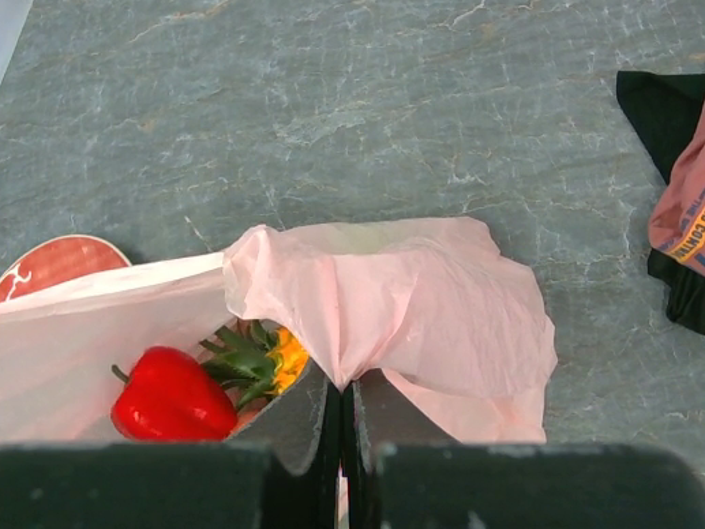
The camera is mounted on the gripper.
Please identify which of point 26,162 and point 578,375 is nearest the camera.
[A] point 578,375 [B] point 26,162
Answer:
[A] point 578,375
Taking 70 cm as the threshold, is point 653,404 beyond it from the camera?
[A] No [B] Yes
Answer:
[A] No
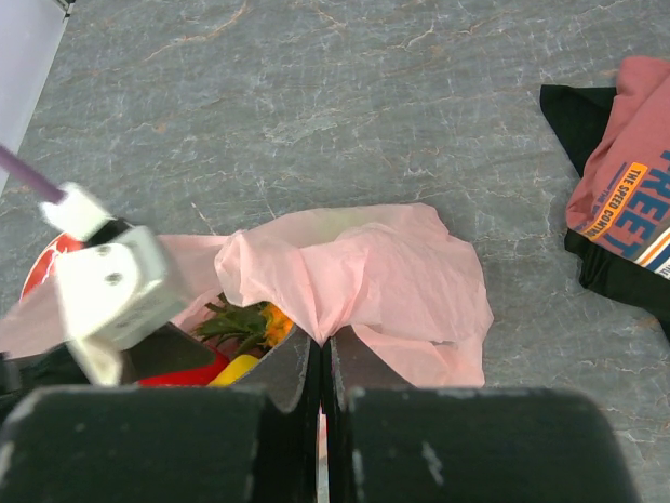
Please identify which of point 524,214 and point 192,347 is nearest the camera.
[A] point 524,214 [B] point 192,347
Answer:
[B] point 192,347
Taking 39 cm as the threshold, is point 397,122 beyond it from the camera?
[A] Yes [B] No
Answer:
[A] Yes
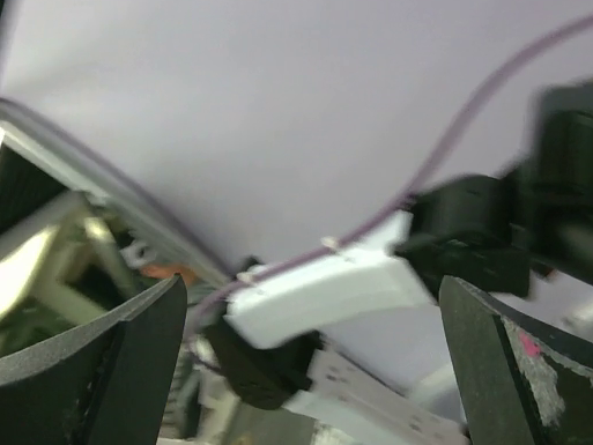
Please identify which of point 124,252 and point 323,62 is nearest the camera.
[A] point 124,252 [B] point 323,62
Answer:
[B] point 323,62
Taking 20 cm as the threshold, is point 556,406 beyond it from the camera?
[A] Yes [B] No
Answer:
[B] No
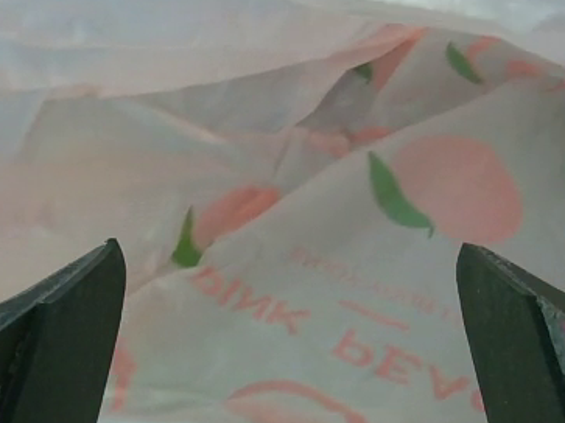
Please identify which of point 449,255 and point 39,374 is nearest the camera.
[A] point 39,374 [B] point 449,255
Answer:
[A] point 39,374
Taking 70 cm as the threshold, is point 505,94 beyond it from the camera?
[A] Yes [B] No
Answer:
[B] No
